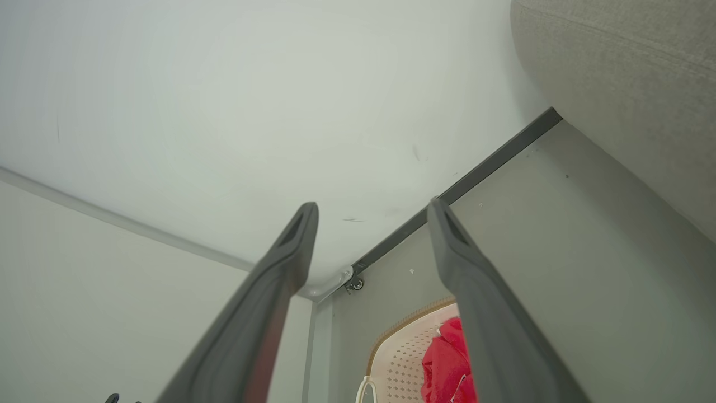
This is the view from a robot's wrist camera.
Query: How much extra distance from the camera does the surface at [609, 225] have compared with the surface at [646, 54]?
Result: Roughly 25.2 centimetres.
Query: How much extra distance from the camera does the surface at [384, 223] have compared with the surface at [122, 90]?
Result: Roughly 28.4 centimetres.
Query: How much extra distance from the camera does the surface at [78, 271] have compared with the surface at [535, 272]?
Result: Roughly 9.4 centimetres.
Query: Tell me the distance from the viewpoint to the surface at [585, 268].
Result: Roughly 44.4 centimetres.
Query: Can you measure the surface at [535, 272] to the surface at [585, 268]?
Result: Roughly 8.0 centimetres.
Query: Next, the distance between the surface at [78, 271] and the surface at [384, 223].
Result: Roughly 73.8 centimetres.
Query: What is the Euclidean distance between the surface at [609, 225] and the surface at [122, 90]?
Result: Roughly 89.2 centimetres.
